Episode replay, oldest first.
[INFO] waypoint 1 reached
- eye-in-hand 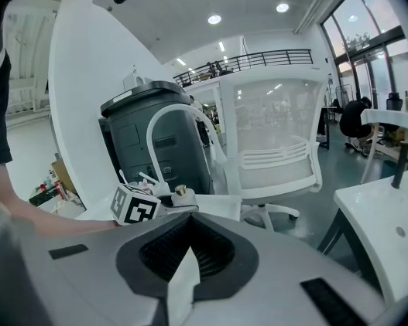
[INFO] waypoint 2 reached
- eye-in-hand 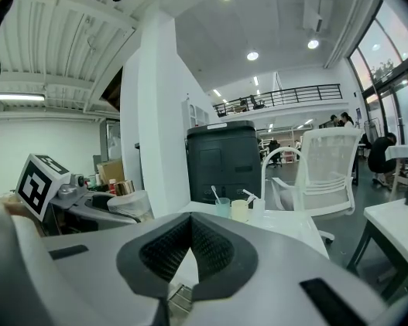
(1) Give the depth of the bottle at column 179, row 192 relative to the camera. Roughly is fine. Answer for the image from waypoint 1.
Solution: 30 centimeters
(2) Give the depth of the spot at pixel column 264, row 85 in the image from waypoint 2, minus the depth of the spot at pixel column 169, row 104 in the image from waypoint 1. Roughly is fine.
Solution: 428 centimeters
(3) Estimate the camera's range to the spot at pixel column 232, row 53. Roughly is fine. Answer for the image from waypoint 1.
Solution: 409 centimeters
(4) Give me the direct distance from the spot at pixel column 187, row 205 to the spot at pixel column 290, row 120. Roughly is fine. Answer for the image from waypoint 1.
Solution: 49 centimeters
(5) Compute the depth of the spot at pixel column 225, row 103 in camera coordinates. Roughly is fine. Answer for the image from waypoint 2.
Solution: 570 centimeters
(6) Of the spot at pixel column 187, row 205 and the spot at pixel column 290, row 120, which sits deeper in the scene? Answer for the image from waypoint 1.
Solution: The spot at pixel column 290, row 120
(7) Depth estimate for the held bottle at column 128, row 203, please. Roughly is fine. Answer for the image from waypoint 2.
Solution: 14 centimeters
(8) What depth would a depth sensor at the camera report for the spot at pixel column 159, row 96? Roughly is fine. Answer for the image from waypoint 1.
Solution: 52 centimeters
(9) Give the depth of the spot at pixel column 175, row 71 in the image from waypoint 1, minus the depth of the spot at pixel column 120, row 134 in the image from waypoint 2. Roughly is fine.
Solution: 341 centimeters
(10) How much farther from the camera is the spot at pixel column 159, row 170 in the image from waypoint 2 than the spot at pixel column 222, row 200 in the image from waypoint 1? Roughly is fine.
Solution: 22 centimeters
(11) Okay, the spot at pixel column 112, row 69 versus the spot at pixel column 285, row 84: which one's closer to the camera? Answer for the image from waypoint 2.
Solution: The spot at pixel column 112, row 69
